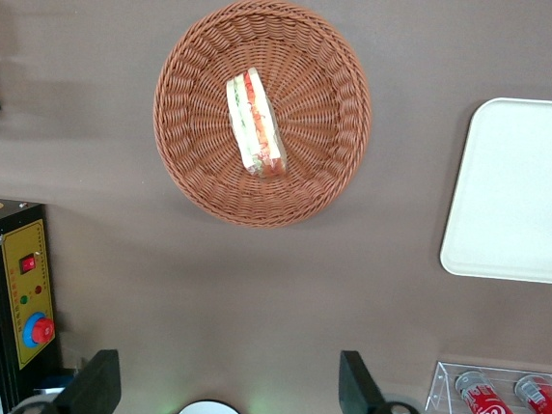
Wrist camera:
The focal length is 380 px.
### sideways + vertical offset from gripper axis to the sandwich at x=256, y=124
Move 0.009 m to the right and 0.138 m up.

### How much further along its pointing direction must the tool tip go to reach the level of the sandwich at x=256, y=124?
0.325 m from the fingertips.

